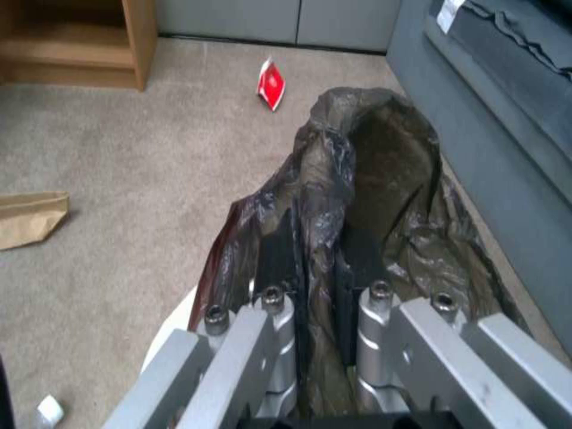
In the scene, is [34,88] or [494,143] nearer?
[494,143]

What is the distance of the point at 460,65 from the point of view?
85.3 centimetres

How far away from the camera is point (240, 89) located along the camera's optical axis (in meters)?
1.022

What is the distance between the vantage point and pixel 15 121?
772 mm

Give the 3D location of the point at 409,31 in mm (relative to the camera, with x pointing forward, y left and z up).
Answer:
(1119, -478, 539)

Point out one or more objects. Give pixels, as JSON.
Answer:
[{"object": "folded-over brown bag liner", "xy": [369, 196]}]

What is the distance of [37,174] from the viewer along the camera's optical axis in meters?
0.688

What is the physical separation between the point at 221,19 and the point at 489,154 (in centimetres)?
100.1

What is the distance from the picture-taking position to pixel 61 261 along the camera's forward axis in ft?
1.903

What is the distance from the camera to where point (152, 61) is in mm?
1030

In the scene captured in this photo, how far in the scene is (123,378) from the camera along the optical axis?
1.597 ft

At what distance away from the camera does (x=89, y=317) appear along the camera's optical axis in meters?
0.530

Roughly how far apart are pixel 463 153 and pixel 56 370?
105.0 cm

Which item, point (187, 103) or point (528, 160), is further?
point (187, 103)

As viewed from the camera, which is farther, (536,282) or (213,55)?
(213,55)

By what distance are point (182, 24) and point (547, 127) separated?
1.173m

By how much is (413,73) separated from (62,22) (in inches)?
48.40

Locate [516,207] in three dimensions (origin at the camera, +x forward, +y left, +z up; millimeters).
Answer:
(712, -569, 20)
